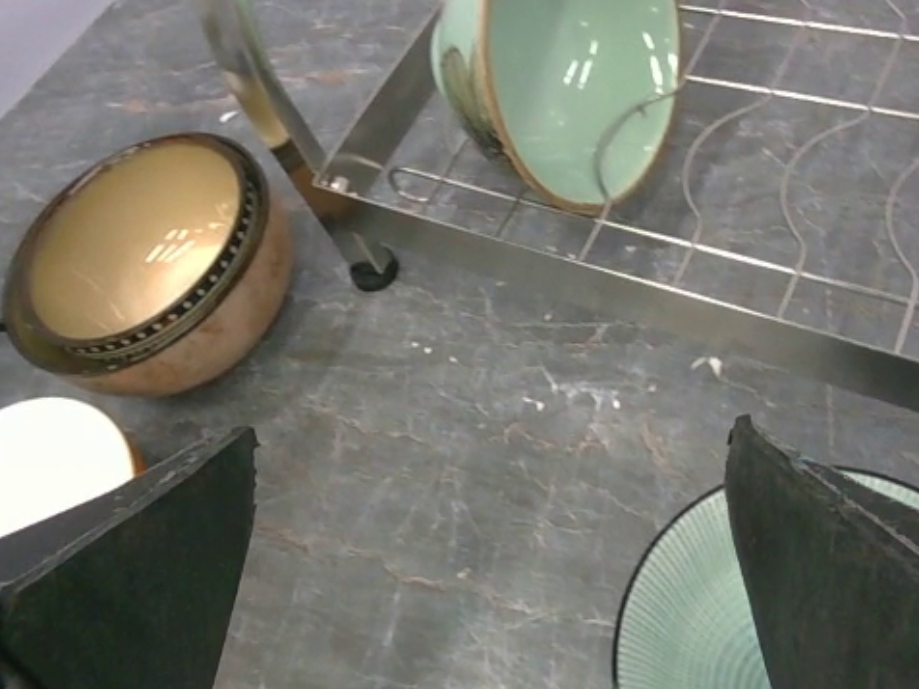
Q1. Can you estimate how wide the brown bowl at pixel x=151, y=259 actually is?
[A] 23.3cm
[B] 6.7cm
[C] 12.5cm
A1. [C]

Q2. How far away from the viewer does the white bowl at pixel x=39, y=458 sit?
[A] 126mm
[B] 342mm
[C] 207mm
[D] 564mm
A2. [B]

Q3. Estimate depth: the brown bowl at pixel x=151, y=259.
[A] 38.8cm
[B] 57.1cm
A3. [A]

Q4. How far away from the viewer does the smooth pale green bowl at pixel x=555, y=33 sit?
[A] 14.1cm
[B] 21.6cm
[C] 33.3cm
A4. [C]

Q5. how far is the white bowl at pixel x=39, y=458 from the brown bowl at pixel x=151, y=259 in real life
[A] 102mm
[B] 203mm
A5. [A]

